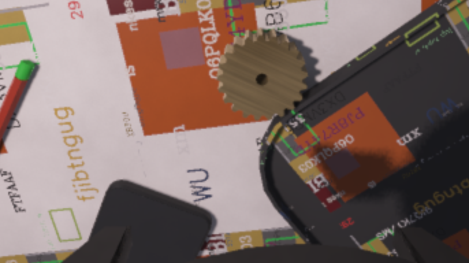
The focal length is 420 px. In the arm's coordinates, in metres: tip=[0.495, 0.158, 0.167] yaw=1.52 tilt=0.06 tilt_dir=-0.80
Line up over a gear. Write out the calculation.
Gear: at (261, 60)
Going straight down, the gripper lands at: (256, 91)
Error right in the picture ≈ 0.002 m
Error up in the picture ≈ 0.017 m
Picture right, in the arm's axes = (cos(yaw), sin(yaw)) = (cos(1.52), sin(1.52)) = (0.051, 0.999)
Picture up, in the arm's axes = (-sin(yaw), cos(yaw)) = (-0.999, 0.051)
Move = error right × picture right + error up × picture up = 0.002 × (0.051, 0.999) + 0.017 × (-0.999, 0.051) = (-0.017, 0.003) m
New position = tip + move = (0.495, 0.158) + (-0.017, 0.003) = (0.478, 0.161) m
Distance to move = √((-0.017)² + 0.003²) = 0.017 m
Lined up already (within 0.02 m)? 0.017 < 0.02, so yes
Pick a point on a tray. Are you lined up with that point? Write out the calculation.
Tray: at (450, 126)
Going straight down, the gripper lands at: (256, 91)
Error right in the picture ≈ 0.116 m
Error up in the picture ≈ -0.025 m
Picture right, in the arm's axes = (cos(yaw), sin(yaw)) = (cos(1.52), sin(1.52)) = (0.051, 0.999)
Picture up, in the arm's axes = (-sin(yaw), cos(yaw)) = (-0.999, 0.051)
Move = error right × picture right + error up × picture up = 0.116 × (0.051, 0.999) + (-0.025) × (-0.999, 0.051) = (0.031, 0.115) m
New position = tip + move = (0.495, 0.158) + (0.031, 0.115) = (0.526, 0.273) m
Distance to move = √(0.031² + 0.115²) = 0.119 m
Lined up (within 0.02 m)? 0.119 ≥ 0.02, so no
